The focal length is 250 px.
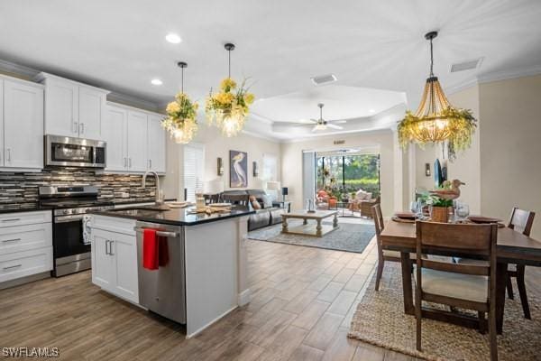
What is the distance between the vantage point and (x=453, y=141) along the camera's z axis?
3.04 meters

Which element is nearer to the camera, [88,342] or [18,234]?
[88,342]

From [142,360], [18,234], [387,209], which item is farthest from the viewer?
[387,209]

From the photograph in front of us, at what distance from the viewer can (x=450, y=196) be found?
2.31m

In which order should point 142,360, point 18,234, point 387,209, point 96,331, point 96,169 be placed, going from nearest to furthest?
1. point 142,360
2. point 96,331
3. point 18,234
4. point 96,169
5. point 387,209

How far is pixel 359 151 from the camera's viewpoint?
35.9ft

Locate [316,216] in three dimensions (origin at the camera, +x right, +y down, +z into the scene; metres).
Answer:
(1.06, 0.81, 5.83)

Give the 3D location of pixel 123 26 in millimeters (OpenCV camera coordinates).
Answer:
(-1543, -1609, 2668)

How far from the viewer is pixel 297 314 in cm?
246

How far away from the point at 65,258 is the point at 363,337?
3911 mm

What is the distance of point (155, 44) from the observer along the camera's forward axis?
303cm

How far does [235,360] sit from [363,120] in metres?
7.65

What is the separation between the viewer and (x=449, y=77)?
13.5 ft

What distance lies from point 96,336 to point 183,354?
2.78 ft

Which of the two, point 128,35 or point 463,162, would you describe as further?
point 463,162

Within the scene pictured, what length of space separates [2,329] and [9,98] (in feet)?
9.17

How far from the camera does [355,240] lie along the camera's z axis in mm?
5316

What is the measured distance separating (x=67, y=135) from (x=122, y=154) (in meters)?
0.90

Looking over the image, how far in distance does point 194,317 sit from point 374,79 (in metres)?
4.17

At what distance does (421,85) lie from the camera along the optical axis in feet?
14.6

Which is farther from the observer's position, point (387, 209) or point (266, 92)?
point (387, 209)

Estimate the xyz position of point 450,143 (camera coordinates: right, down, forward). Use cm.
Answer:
(235, -49, 333)

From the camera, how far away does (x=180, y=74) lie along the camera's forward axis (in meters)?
3.90
